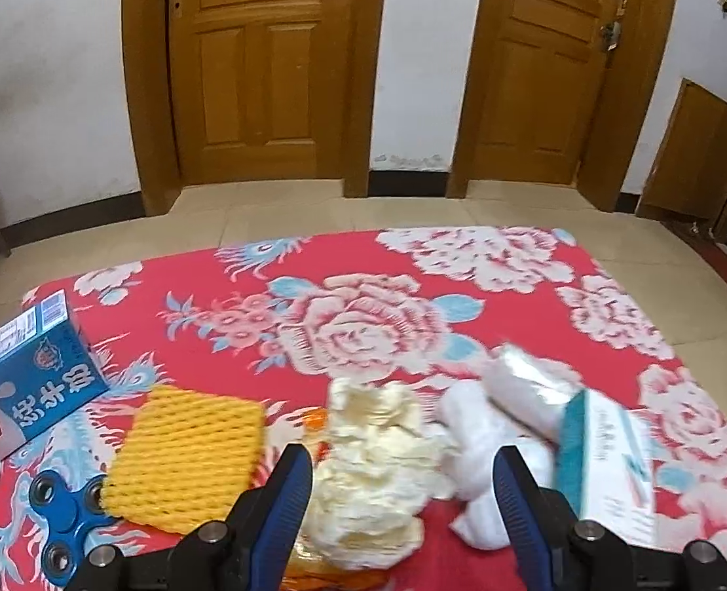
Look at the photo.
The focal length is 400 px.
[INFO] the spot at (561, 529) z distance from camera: 67 mm
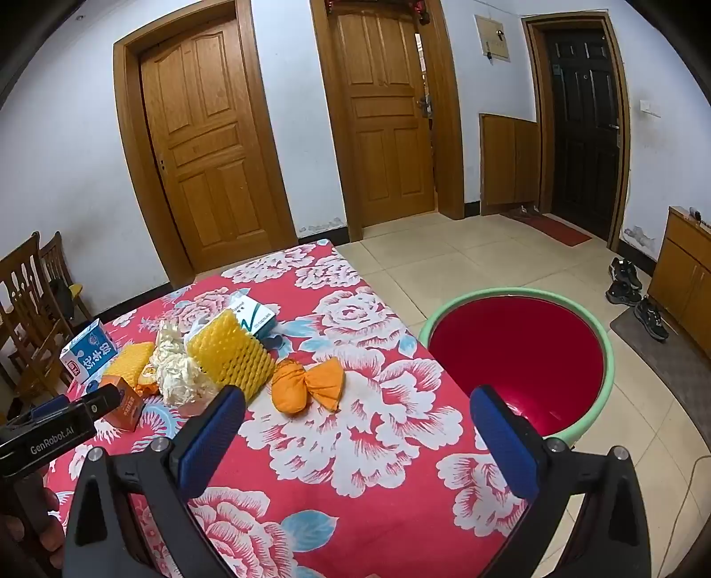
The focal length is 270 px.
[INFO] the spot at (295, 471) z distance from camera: 175 mm
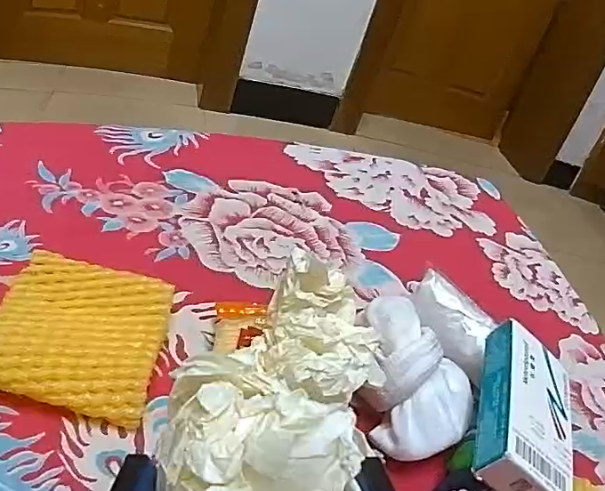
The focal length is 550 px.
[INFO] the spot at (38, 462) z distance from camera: 180 mm
